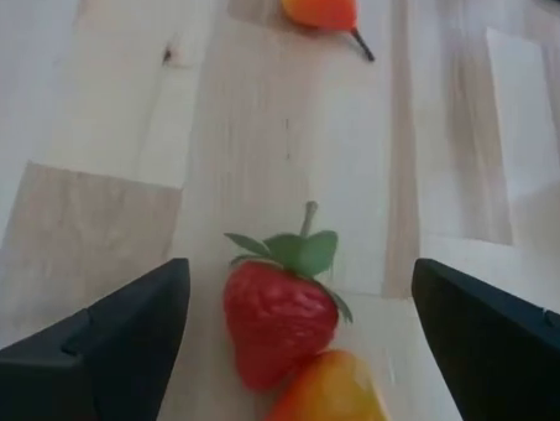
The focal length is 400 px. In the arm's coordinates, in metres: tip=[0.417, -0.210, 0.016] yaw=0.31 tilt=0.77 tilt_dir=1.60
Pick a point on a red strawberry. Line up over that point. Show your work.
Red strawberry: pixel (276, 313)
Where the gripper would land: (309, 276)
Offset right in the image ≈ -0.011 m
Offset up in the image ≈ -0.010 m
Image right, in the arm's axes = (cos(yaw), sin(yaw)) = (cos(0.31), sin(0.31)) = (0.952, 0.305)
Image up, in the arm's axes = (-sin(yaw), cos(yaw)) = (-0.305, 0.952)
Move = offset right × image right + offset up × image up = -0.011 × (0.952, 0.305) + (-0.010) × (-0.305, 0.952) = (-0.007, -0.013) m
Target = tip + move = (0.417, -0.210) + (-0.007, -0.013) = (0.410, -0.223) m
Distance to move = √((-0.007)² + (-0.013)²) = 0.015 m
Lined up already (within 0.02 m)? 0.015 < 0.02, so yes
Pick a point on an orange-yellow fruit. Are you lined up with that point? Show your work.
Orange-yellow fruit: pixel (330, 390)
Where the gripper would land: (309, 276)
Offset right in the image ≈ 0.003 m
Offset up in the image ≈ -0.028 m
Image right, in the arm's axes = (cos(yaw), sin(yaw)) = (cos(0.31), sin(0.31)) = (0.952, 0.305)
Image up, in the arm's axes = (-sin(yaw), cos(yaw)) = (-0.305, 0.952)
Move = offset right × image right + offset up × image up = 0.003 × (0.952, 0.305) + (-0.028) × (-0.305, 0.952) = (0.011, -0.026) m
Target = tip + move = (0.417, -0.210) + (0.011, -0.026) = (0.428, -0.236) m
Distance to move = √(0.011² + (-0.026)²) = 0.028 m
Lined up (within 0.02 m)? 0.028 ≥ 0.02, so no
